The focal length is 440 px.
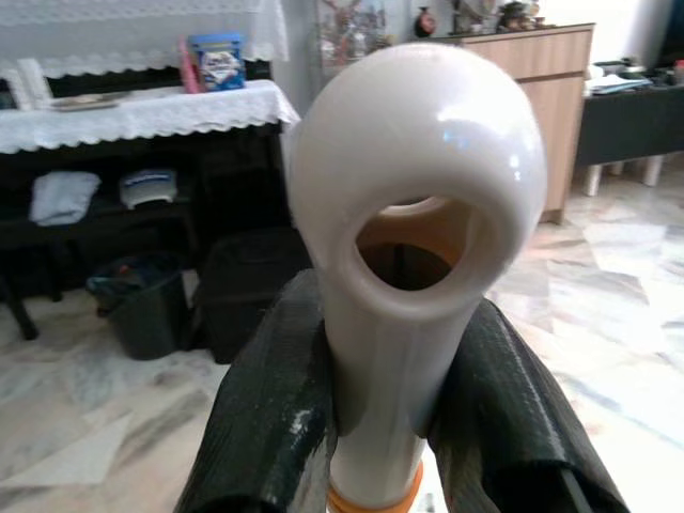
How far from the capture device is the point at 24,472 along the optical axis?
1.007 metres

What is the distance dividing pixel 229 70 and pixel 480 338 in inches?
57.17

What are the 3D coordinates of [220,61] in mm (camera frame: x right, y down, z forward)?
(-382, -591, 1323)

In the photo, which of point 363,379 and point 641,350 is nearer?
point 363,379

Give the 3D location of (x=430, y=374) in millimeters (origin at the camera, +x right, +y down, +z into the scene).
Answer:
(13, 18, 67)

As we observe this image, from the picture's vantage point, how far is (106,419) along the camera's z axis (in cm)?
112.7

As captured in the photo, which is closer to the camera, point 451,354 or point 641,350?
point 451,354

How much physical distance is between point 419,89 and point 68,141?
57.93 inches

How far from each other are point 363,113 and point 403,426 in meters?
0.053

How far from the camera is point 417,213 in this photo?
6.3 centimetres

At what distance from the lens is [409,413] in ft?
0.241

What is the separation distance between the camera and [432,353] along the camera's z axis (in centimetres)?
6.3

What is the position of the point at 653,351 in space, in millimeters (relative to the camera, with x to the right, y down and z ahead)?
(870, 273, 1224)

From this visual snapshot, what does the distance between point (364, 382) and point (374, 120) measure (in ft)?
0.128

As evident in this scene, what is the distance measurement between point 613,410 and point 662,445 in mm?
110

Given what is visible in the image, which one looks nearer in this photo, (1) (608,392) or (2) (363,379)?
(2) (363,379)

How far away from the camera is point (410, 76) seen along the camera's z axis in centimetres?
6.4

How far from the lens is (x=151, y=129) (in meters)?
1.302

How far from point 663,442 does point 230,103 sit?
1.450m

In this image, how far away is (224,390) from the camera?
0.070 metres

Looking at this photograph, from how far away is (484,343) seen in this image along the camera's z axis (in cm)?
7.3
